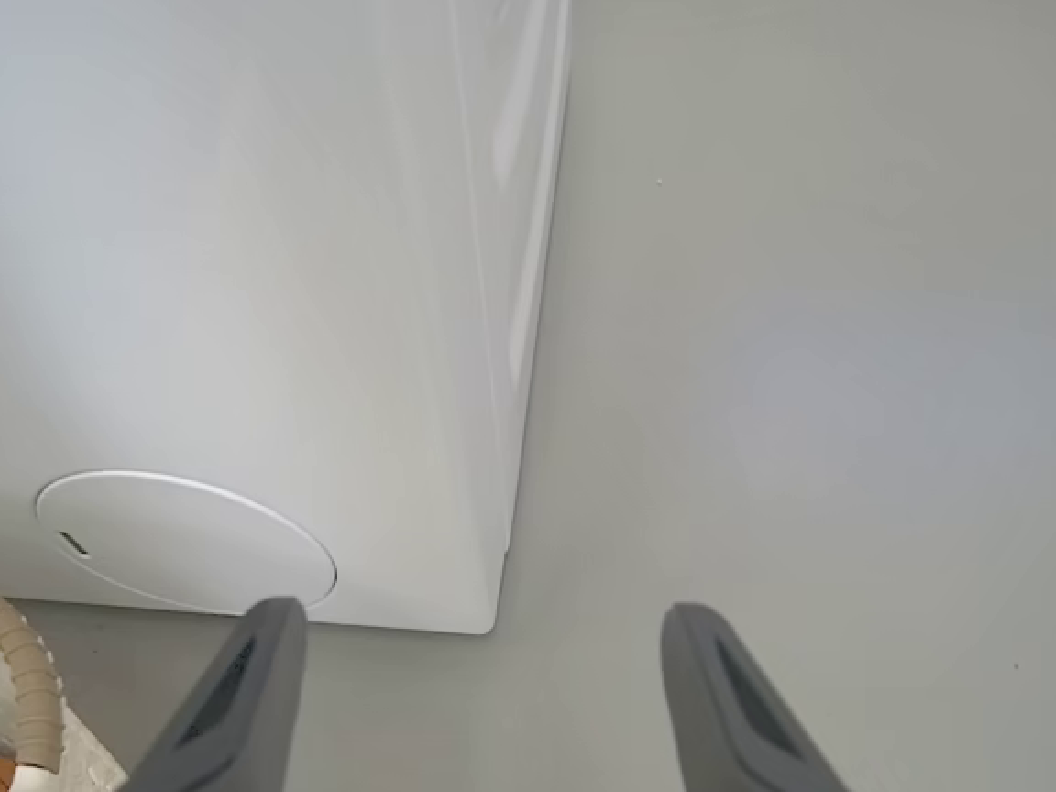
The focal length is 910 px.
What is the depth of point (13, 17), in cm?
15.0
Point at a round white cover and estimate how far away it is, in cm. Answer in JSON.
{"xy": [184, 538], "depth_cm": 31.0}
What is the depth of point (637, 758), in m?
0.337
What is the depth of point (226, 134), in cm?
16.5
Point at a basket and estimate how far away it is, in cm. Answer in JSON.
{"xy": [15, 644], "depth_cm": 24.0}
